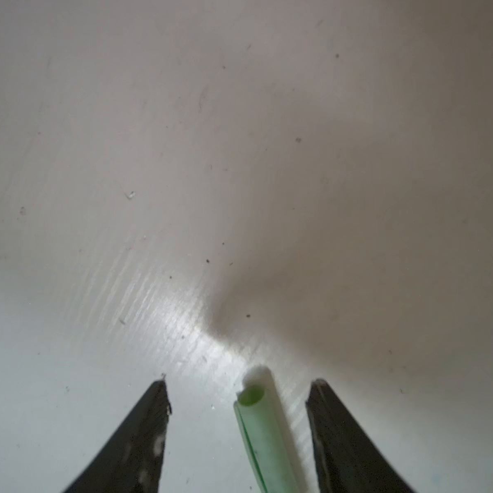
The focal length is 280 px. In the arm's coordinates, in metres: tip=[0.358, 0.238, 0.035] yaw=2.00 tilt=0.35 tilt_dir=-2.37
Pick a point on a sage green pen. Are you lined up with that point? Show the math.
Sage green pen: pixel (259, 427)
Going straight down, the gripper lands at: (242, 354)
Error right in the picture ~ 0.007 m
Error up in the picture ~ -0.025 m
Picture right, in the arm's axes = (cos(yaw), sin(yaw)) = (cos(2.00), sin(2.00)) = (-0.416, 0.909)
Picture up, in the arm's axes = (-sin(yaw), cos(yaw)) = (-0.909, -0.416)
Move = error right * picture right + error up * picture up = 0.007 * (-0.416, 0.909) + (-0.025) * (-0.909, -0.416) = (0.020, 0.017) m
New position = tip + move = (0.358, 0.238) + (0.020, 0.017) = (0.378, 0.255) m
Distance to move = sqrt(0.020**2 + 0.017**2) = 0.026 m
Lined up (within 0.02 m)? 0.026 >= 0.02, so no
